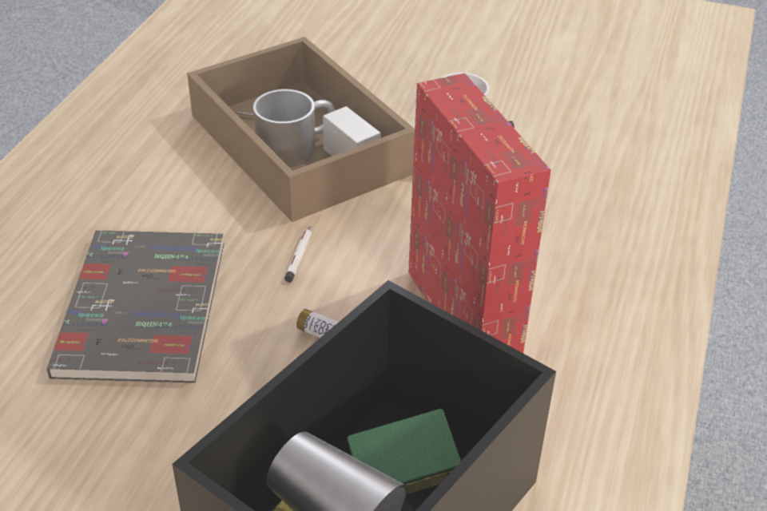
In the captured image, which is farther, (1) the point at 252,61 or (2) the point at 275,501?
(1) the point at 252,61

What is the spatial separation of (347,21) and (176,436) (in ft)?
3.029

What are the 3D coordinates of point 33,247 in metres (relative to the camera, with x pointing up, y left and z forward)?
(0.010, 0.451, 1.372)

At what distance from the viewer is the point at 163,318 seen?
4.117 ft

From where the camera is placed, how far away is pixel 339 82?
1.578 m

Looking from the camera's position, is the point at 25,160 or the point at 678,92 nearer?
the point at 25,160

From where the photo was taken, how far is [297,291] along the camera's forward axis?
1.319 meters

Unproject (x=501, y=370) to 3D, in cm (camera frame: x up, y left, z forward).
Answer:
(-11.1, -11.4, 103.2)

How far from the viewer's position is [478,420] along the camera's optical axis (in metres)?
1.099

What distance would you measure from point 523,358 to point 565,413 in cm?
20.1

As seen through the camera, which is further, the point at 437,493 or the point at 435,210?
the point at 435,210

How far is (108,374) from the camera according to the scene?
1200mm

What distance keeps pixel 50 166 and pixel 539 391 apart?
33.30 inches

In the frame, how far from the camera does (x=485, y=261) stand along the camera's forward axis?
3.634 feet

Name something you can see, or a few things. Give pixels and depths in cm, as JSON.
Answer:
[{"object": "box", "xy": [474, 209], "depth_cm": 109.9}, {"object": "book", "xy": [139, 308], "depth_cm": 126.7}]

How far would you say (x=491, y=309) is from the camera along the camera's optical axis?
1.148 metres

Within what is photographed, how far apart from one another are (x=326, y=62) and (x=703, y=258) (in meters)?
0.616

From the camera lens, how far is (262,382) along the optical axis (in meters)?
1.206
